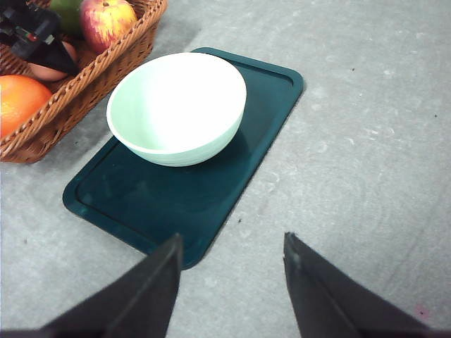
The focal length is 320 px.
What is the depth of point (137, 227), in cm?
29.8
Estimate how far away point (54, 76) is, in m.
0.395
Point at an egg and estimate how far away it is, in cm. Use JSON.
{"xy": [43, 73], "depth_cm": 39.2}
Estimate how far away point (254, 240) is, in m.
0.283
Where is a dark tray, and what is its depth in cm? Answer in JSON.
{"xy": [141, 201], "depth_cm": 31.3}
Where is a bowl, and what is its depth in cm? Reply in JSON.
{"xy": [174, 110], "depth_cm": 35.3}
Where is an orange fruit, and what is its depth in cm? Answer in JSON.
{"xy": [24, 95], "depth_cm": 32.7}
